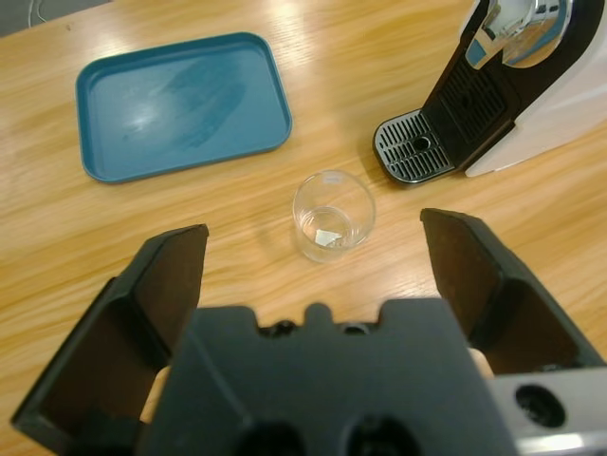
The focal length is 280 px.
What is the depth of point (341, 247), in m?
0.311
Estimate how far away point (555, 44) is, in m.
0.174
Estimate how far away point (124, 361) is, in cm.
7.3
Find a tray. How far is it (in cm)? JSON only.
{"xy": [201, 102], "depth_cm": 34.4}
